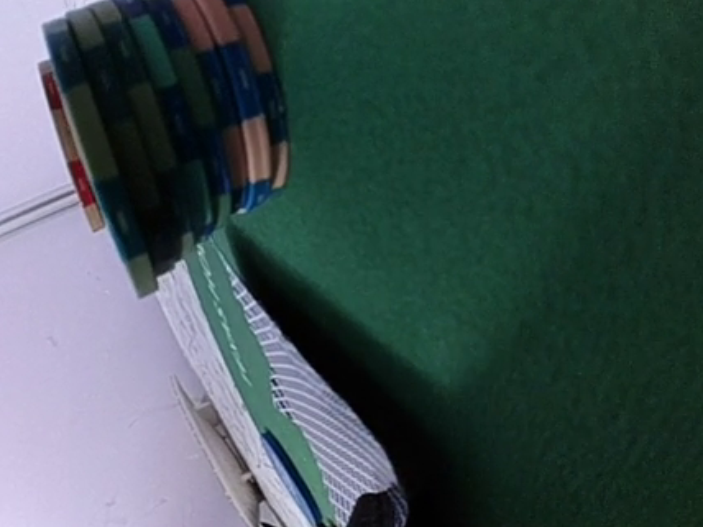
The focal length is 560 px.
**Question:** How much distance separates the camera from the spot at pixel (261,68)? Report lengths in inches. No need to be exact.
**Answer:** ~3 in

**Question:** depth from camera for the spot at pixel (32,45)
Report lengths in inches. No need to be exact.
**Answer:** ~20 in

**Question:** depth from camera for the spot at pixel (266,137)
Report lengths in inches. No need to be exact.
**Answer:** ~3 in

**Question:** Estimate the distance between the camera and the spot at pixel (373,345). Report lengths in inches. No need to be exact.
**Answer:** ~3 in

